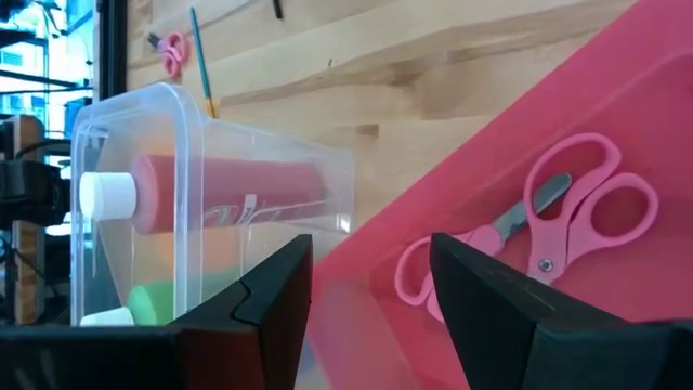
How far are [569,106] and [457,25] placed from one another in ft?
0.305

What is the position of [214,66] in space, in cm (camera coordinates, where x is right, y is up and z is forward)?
(-15.3, 14.9, 41.5)

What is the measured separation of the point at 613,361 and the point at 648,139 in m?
0.173

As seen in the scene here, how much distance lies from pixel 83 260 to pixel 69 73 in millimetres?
4681

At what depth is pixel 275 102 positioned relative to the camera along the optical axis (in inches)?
13.61

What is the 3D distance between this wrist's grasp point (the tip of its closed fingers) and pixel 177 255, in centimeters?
10.0

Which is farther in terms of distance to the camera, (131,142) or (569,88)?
(131,142)

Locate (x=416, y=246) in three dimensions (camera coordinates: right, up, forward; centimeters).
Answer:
(5.0, -3.8, 24.6)

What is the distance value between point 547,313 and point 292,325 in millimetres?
51

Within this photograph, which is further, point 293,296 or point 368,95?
point 368,95

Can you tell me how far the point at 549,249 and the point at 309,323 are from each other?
14.4cm

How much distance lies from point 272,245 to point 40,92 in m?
4.473

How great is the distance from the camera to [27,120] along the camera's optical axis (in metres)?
1.273

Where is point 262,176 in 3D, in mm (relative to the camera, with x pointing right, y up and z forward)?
(-59, 12, 252)

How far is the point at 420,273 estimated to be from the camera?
244 mm

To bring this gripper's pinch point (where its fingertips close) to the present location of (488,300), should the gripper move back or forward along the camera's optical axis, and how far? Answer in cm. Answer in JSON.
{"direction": "back", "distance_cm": 3.7}

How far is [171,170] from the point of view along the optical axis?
208 millimetres

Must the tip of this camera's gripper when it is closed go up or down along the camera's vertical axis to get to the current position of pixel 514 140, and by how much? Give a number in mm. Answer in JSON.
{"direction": "up", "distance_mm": 45}

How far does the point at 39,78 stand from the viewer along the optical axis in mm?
3565

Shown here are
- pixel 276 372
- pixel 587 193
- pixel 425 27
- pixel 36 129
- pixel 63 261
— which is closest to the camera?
pixel 276 372

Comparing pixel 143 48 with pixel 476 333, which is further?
pixel 143 48

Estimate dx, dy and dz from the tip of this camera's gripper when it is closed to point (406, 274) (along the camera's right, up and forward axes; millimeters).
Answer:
(33, -40, 141)

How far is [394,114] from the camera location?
0.259 metres

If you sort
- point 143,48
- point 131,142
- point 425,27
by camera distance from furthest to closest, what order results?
point 143,48, point 131,142, point 425,27

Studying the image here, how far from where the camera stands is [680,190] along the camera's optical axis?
161 millimetres

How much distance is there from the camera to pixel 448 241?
0.323 ft

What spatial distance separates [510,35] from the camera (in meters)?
0.206
